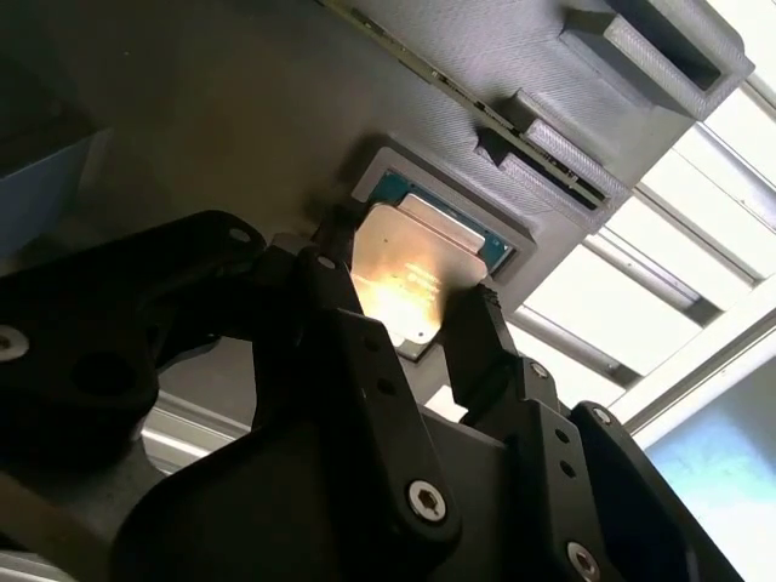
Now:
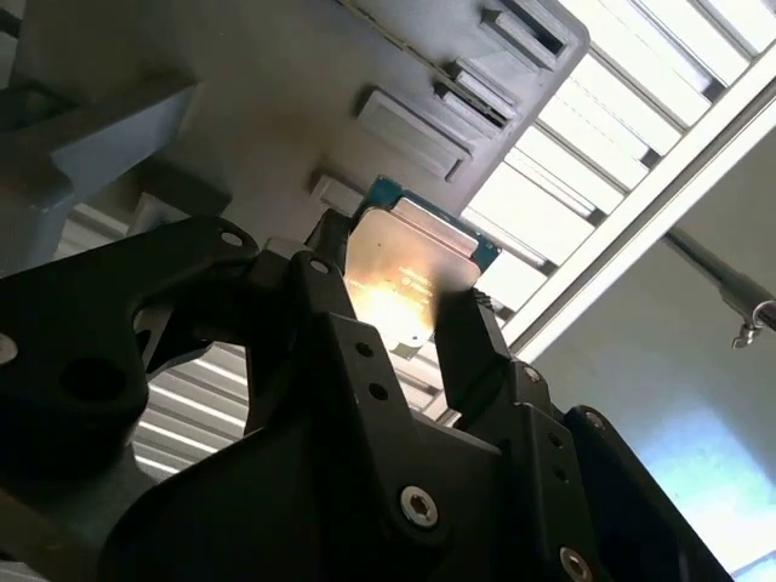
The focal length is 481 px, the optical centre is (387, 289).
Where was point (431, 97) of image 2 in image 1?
[472, 153]
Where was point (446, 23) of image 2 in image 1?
[503, 34]
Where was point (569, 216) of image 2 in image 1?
[667, 313]
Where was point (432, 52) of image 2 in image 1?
[476, 83]
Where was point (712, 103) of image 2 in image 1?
out of view
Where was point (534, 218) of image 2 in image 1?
[615, 317]
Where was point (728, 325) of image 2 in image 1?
hidden
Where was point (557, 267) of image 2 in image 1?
[641, 377]
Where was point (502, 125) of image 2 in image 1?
[596, 206]
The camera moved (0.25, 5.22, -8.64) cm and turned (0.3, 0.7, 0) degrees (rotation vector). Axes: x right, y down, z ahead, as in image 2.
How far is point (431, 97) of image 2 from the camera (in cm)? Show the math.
In image 1: (472, 153)
Lens distortion: small
With the camera's turn undone = (472, 153) rotated by (-0.3, -0.7, 0) degrees = (466, 156)
Parallax in y = 156 − 97 = 59 px
Pixels from centre = 156 − 289 = -133 px
Depth = (focal length × move down − pixels from centre × move ahead) / parallax = (481 × 5.22 − (-133) × (-8.64)) / 59 = (2510.82 − 1149.12) / 59 = 1361.7 / 59 = 23.1 cm
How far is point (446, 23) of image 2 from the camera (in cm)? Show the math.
In image 1: (503, 34)
Lens distortion: small
With the camera's turn undone = (503, 34) rotated by (-0.3, -0.7, 0) degrees = (496, 38)
Parallax in x = 496 − 446 = 50 px
Pixels from centre = 496 − 387 = 109 px
Depth = (focal length × move right − pixels from centre × move ahead) / parallax = (481 × 0.25 − 109 × (-8.64)) / 50 = (120.25 − (-941.76)) / 50 = 1062.01 / 50 = 21.2 cm
